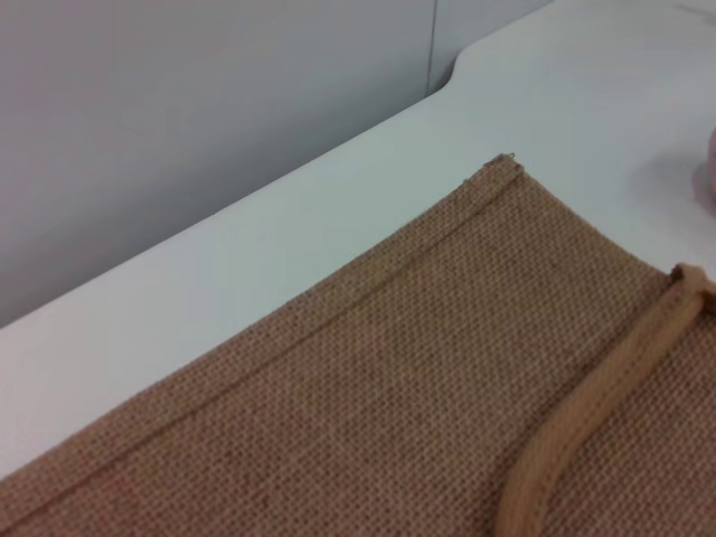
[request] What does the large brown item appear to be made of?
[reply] It appears to be made of a coarse woven fabric resembling burlap.
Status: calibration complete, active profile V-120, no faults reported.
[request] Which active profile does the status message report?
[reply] The active profile reported is V-120.
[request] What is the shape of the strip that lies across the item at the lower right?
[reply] It is a long, narrow strip that curves along its length.
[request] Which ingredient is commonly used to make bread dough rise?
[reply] Yeast
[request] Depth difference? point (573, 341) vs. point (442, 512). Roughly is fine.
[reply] 5 cm
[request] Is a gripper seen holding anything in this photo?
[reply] No, no gripper is visible holding anything in this photo.
